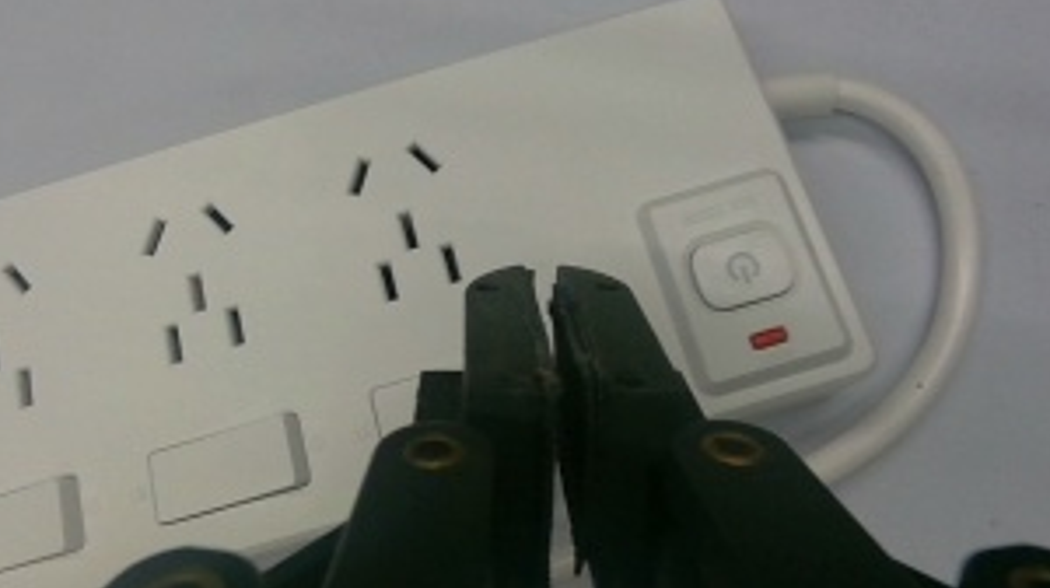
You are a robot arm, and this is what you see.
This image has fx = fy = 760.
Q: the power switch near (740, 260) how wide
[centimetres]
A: 1.8 centimetres
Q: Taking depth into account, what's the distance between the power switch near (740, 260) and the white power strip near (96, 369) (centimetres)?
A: 12.6 centimetres
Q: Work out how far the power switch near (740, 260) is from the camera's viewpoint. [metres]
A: 0.141 metres
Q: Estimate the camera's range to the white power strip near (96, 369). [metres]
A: 0.149 metres
